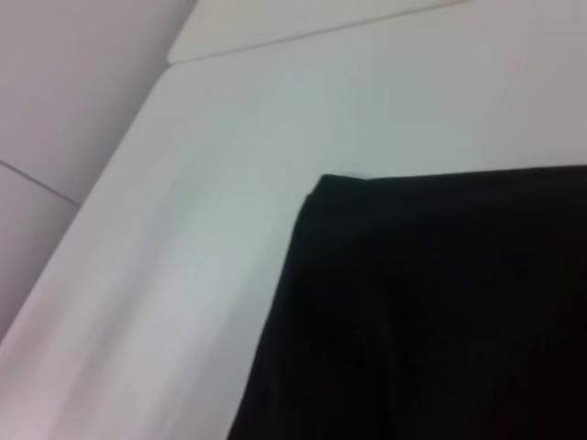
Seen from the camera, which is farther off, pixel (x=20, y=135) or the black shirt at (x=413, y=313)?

Pixel (x=20, y=135)

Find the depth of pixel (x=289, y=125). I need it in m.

0.470 metres

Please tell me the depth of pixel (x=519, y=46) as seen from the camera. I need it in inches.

13.5 inches

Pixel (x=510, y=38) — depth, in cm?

35.1 centimetres

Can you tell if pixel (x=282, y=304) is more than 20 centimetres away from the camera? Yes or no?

Yes

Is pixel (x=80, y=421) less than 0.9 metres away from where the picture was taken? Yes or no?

Yes

